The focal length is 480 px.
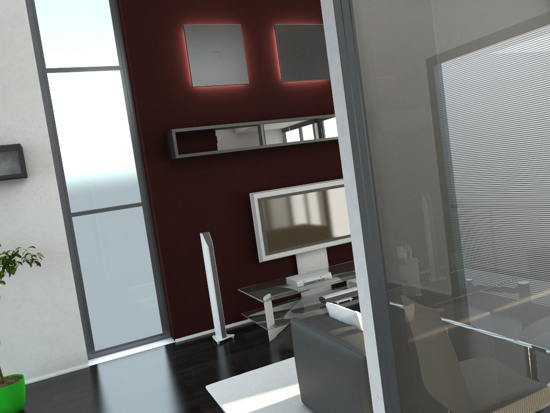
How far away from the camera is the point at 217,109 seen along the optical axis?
543 centimetres

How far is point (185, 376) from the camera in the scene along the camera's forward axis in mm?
4294

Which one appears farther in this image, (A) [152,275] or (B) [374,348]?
(A) [152,275]

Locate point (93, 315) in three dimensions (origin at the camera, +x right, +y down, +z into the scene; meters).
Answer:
(-1.94, 1.17, 5.11)

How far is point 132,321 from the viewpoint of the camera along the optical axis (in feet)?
17.3

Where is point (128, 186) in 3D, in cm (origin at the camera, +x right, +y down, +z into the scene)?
(-161, -22, 524)

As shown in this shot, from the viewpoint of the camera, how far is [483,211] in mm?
787

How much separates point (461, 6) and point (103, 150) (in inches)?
192

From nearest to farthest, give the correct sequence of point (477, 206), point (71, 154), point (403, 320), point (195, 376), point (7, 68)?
point (477, 206), point (403, 320), point (195, 376), point (7, 68), point (71, 154)

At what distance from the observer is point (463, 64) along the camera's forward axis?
2.54 feet

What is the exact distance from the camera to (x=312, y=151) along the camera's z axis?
5947 millimetres

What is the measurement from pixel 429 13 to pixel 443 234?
392 millimetres

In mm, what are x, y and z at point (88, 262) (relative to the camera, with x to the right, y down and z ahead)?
(-1989, 598, 5076)

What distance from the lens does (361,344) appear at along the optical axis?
2.73m

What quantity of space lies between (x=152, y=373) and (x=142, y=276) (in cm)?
120

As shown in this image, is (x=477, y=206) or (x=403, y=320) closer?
(x=477, y=206)

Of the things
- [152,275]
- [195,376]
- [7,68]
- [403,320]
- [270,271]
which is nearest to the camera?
[403,320]

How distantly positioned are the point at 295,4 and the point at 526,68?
563 cm

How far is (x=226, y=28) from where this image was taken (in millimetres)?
5405

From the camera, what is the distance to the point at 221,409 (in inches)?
141

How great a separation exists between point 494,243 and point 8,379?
175 inches

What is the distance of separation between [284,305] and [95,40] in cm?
359

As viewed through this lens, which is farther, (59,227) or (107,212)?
(107,212)
